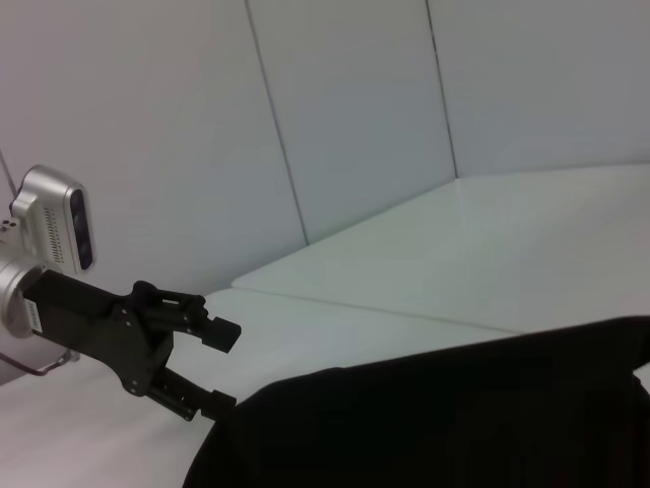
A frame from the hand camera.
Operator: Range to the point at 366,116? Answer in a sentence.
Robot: It's roughly 110 cm from the lens.
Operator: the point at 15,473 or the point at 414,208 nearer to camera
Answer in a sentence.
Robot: Pretty sure it's the point at 15,473.
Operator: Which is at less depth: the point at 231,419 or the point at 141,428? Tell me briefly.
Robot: Going with the point at 231,419.
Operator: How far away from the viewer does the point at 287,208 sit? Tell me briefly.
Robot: Depth: 102 cm.
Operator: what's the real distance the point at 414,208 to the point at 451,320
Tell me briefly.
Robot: 53 cm or so.
